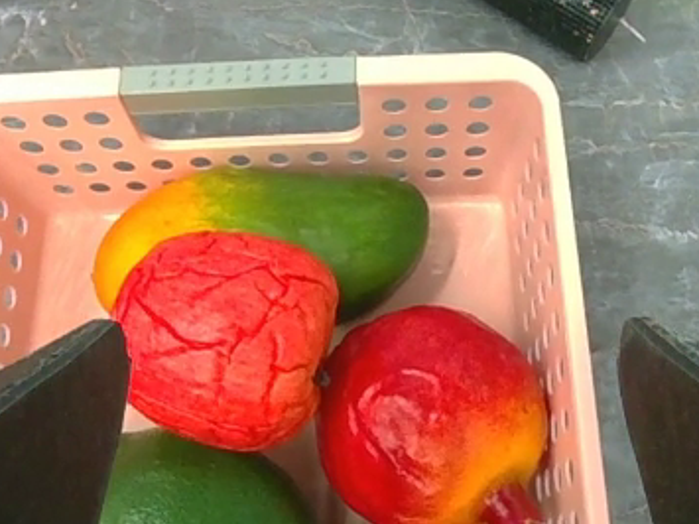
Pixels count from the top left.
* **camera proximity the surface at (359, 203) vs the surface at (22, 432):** The surface at (22, 432)
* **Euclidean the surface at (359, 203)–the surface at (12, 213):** 134 mm
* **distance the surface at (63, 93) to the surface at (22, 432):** 199 mm
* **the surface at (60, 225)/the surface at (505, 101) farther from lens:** The surface at (60, 225)
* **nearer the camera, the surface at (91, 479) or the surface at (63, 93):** The surface at (91, 479)
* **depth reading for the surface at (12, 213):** 326 mm
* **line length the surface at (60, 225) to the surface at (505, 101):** 189 mm
